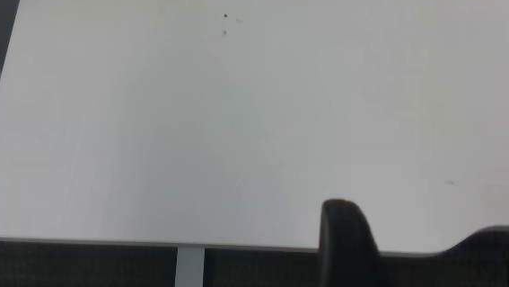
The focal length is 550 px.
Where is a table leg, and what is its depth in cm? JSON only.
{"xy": [190, 257], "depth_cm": 132.0}
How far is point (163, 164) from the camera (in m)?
0.502
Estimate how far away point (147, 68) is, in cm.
54.5
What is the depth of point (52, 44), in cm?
56.1
